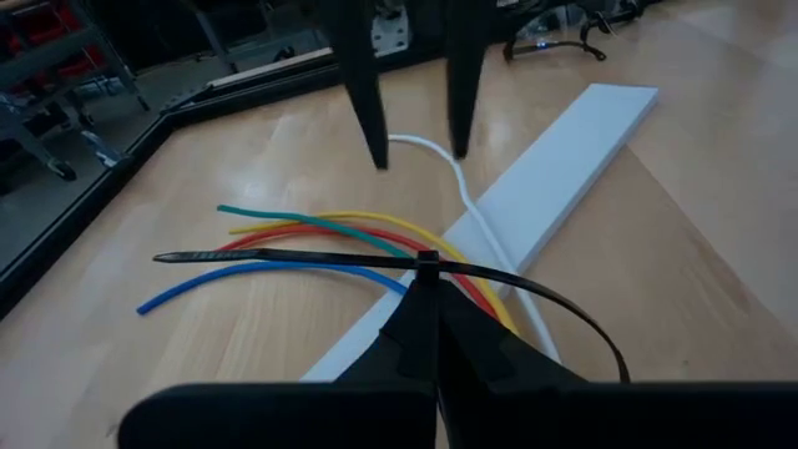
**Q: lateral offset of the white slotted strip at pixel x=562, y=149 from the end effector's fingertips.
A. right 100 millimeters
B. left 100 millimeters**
A

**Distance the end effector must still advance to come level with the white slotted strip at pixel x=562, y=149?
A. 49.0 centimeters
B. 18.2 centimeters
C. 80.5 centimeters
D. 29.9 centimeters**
B

